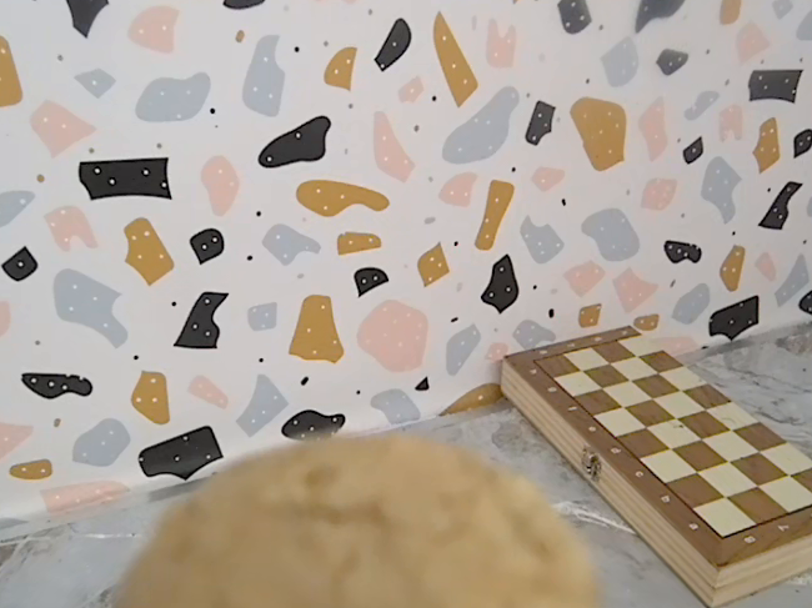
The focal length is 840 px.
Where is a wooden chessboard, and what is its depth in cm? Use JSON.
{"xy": [736, 507], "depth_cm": 51.1}
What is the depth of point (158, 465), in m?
0.60
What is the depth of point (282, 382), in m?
0.61
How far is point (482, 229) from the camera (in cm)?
62.0
